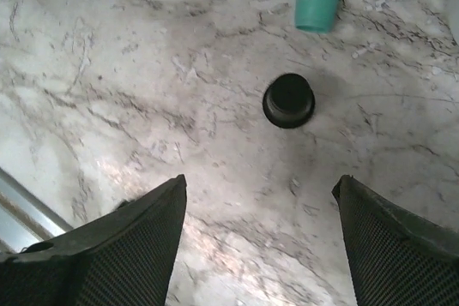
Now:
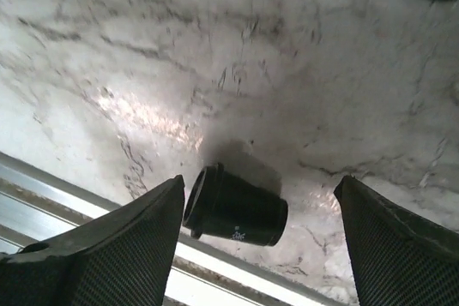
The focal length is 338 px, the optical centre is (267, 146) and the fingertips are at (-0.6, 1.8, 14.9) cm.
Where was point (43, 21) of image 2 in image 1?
[57, 94]
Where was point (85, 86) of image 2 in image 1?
[68, 135]
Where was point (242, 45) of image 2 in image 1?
[168, 130]
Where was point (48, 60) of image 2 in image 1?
[52, 116]
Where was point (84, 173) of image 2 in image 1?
[47, 191]
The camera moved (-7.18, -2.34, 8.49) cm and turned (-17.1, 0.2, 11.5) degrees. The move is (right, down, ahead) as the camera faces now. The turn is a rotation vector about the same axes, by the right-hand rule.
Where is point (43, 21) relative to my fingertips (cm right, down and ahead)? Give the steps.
Same point in image 1: (57, 94)
Lens distortion: small
Corrected for the turn = (57, 94) rotated by (17.1, -0.2, -11.5) degrees = (22, 32)
Disparity in x = 22 - 43 = -21 px
Pixels from centre = 22 - 267 = -245 px
Depth = (focal length * move right - pixels from centre * move ahead) / disparity = (338 * (-7.18) - (-245) * 8.49) / (-21) = (-2426.84 - (-2080.05)) / (-21) = -346.79 / (-21) = 16.5 cm
Right of the camera = (x - centre x) * depth / focal length = (43 - 267) * 16.5 / 338 = -10.9 cm
Down from the camera = (y - centre y) * depth / focal length = (21 - 146) * 16.5 / 338 = -6.1 cm
Offset = (right, down, depth) - fingertips = (-10.9, -6.1, 16.5) - (-0.6, 1.8, 14.9) = (-10.3, -7.9, 1.6) cm
Between the fingers? no
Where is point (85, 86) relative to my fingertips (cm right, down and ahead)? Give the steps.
Same point in image 1: (68, 135)
Lens distortion: small
Corrected for the turn = (68, 135) rotated by (17.1, -0.2, -11.5) degrees = (50, 74)
Disparity in x = 50 - 85 = -35 px
Pixels from centre = 50 - 267 = -217 px
Depth = (focal length * move right - pixels from centre * move ahead) / disparity = (338 * (-7.18) - (-217) * 8.49) / (-35) = (-2426.84 - (-1842.33)) / (-35) = -584.51 / (-35) = 16.7 cm
Right of the camera = (x - centre x) * depth / focal length = (85 - 267) * 16.7 / 338 = -9.0 cm
Down from the camera = (y - centre y) * depth / focal length = (86 - 146) * 16.7 / 338 = -3.0 cm
Offset = (right, down, depth) - fingertips = (-9.0, -3.0, 16.7) - (-0.6, 1.8, 14.9) = (-8.4, -4.8, 1.8) cm
Between the fingers? no
